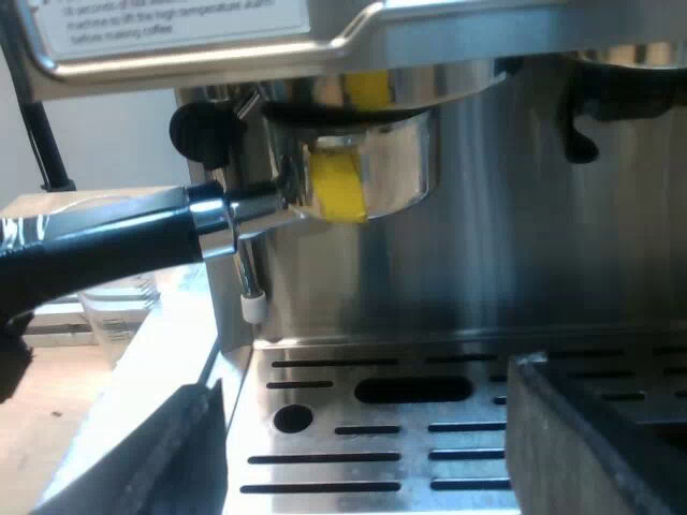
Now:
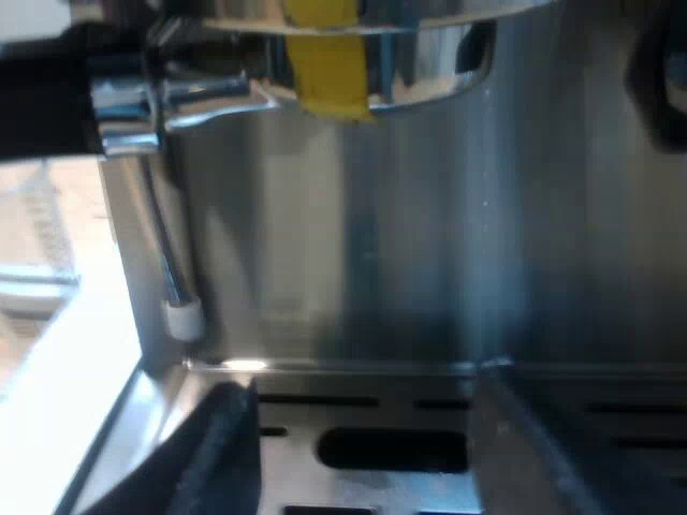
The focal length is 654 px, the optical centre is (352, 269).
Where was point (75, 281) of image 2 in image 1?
[156, 297]
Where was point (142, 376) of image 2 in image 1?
[219, 352]
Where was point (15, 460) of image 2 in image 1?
[135, 417]
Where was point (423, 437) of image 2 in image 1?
[433, 381]
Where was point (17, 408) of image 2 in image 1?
[129, 384]
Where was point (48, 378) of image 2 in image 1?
[148, 363]
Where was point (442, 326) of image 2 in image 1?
[442, 303]
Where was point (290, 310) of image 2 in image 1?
[329, 298]
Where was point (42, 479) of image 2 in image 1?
hidden
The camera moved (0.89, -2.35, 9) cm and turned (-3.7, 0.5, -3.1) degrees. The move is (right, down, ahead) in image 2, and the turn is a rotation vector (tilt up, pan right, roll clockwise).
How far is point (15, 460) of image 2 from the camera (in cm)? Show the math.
Match in image 1: (135, 417)
Lens distortion: small
Without the rotation = (135, 417) rotated by (3.7, -0.5, 3.1) degrees = (125, 362)
Shift in x = 125 − 15 = 110 px
Pixels from centre = 125 − 352 = -227 px
Depth = (focal length × move right − pixels from centre × move ahead) / shift = (654 × 0.89 − (-227) × 9) / 110 = (582.06 − (-2043)) / 110 = 2625.06 / 110 = 23.9 cm
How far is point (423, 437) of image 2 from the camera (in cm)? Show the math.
Match in image 1: (433, 381)
Lens distortion: small
Without the rotation = (433, 381) rotated by (3.7, -0.5, 3.1) degrees = (422, 342)
Shift in y = 342 − 437 = -95 px
Pixels from centre = 342 − 269 = 73 px
Depth = (focal length × move down − pixels from centre × move ahead) / shift = (654 × (-2.35) − 73 × 9) / (-95) = (-1536.9 − 657) / (-95) = -2193.9 / (-95) = 23.1 cm
